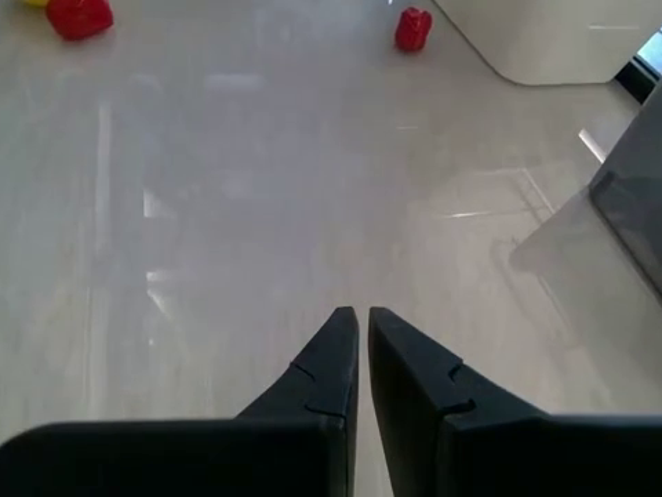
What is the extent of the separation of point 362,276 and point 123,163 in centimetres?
13.4

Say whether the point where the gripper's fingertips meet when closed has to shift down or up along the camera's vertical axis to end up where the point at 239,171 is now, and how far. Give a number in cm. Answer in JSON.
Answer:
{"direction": "up", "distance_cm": 6.0}

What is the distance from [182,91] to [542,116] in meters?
0.26

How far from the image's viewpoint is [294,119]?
27.5 centimetres

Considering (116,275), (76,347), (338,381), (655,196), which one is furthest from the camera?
(655,196)

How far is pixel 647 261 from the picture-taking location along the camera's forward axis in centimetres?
24.6

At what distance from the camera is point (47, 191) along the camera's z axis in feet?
0.68

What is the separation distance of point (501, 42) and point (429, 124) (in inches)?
4.22

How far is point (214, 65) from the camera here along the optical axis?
0.963ft

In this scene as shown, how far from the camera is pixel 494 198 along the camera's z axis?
0.877ft

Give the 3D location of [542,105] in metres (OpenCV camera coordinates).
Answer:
(0.161, -0.109, 0.342)

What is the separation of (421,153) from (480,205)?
4.9 cm

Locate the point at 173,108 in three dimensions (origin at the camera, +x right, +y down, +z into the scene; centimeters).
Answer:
(-9.2, -8.2, 26.0)

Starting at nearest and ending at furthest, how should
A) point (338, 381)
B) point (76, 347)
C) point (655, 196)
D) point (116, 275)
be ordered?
point (338, 381)
point (76, 347)
point (116, 275)
point (655, 196)

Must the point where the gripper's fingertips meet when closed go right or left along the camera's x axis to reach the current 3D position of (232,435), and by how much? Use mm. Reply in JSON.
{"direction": "left", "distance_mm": 17}

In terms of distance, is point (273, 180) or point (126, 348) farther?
point (273, 180)

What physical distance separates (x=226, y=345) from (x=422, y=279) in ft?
0.32

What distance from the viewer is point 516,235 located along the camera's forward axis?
0.825 ft

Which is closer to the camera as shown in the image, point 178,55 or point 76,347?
point 76,347

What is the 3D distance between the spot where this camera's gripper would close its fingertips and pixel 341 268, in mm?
106

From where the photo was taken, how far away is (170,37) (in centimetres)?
30.4

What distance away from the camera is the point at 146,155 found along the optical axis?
0.767 feet

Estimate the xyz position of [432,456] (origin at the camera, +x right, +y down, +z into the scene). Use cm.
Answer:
(1.4, 2.9, 6.3)

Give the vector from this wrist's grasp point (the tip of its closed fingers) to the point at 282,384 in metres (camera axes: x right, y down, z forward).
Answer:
(-0.017, 0.002, -0.042)

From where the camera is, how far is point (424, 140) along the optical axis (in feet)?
0.94
